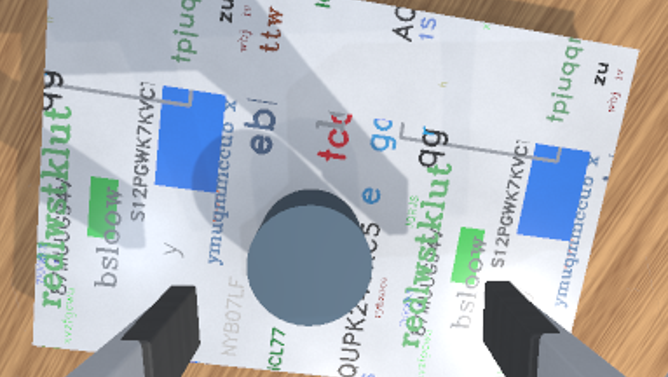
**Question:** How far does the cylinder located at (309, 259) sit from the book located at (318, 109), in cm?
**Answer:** Roughly 5.7 cm.

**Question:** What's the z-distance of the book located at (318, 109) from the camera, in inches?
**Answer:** Roughly 6.7 in.

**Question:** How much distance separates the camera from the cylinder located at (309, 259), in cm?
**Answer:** Roughly 14.2 cm.

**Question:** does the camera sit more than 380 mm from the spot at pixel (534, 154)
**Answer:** No.

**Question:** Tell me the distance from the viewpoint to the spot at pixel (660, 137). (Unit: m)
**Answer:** Roughly 0.204 m.

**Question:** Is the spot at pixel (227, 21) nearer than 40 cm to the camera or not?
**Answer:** Yes.

